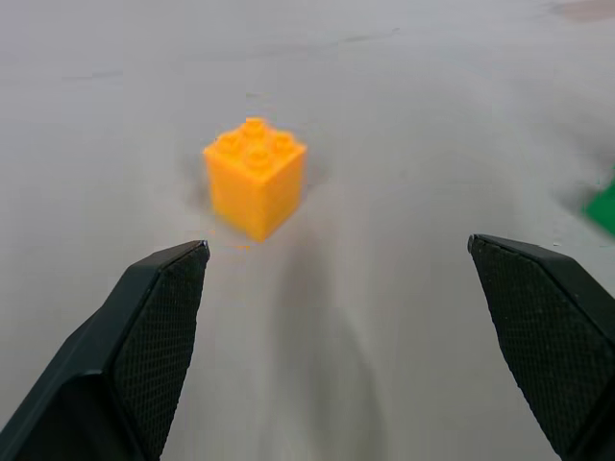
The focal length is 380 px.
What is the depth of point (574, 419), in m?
0.063
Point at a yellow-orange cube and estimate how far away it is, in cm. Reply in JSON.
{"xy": [255, 176], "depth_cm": 15.4}
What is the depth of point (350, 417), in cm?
13.2
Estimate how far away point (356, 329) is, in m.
0.154
